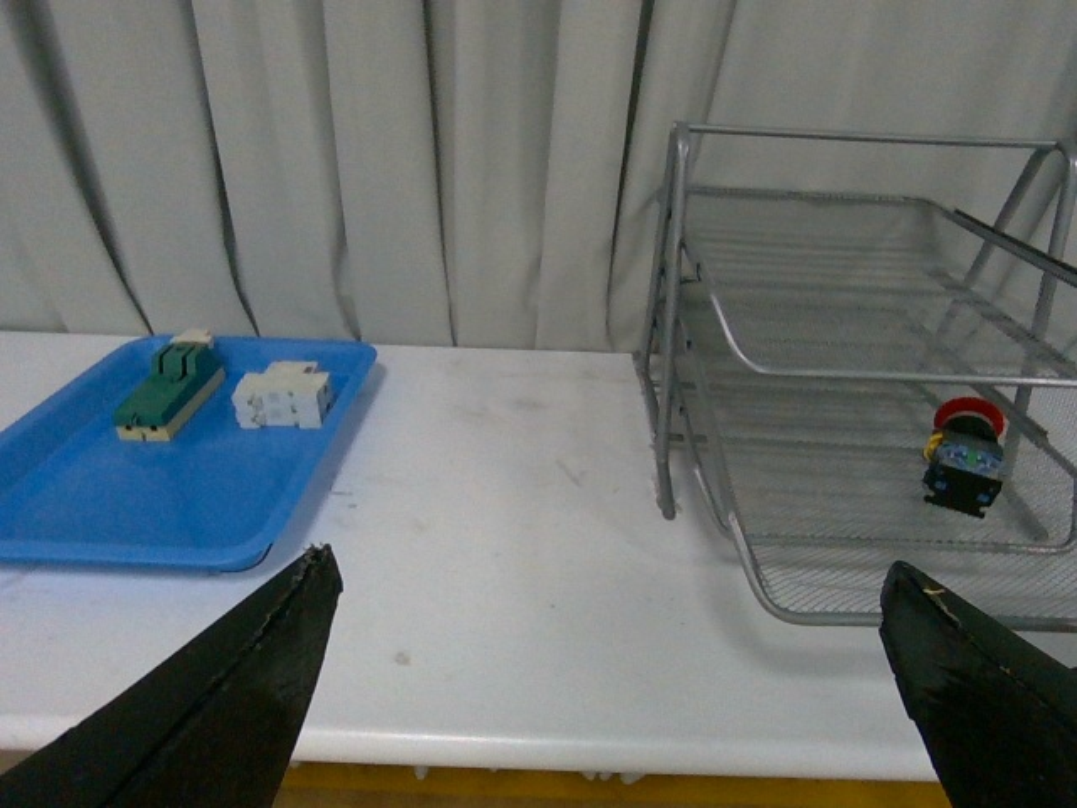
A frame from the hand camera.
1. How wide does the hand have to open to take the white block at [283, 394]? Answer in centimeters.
I'd say 8.7 centimeters.
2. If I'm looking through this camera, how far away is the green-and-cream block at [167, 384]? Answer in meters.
Roughly 0.626 meters from the viewpoint.
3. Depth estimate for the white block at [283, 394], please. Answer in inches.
23.8 inches from the camera.
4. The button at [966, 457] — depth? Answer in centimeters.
38.9 centimeters from the camera.
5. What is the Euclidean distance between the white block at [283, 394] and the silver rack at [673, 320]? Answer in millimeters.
Best guess: 350 millimeters.
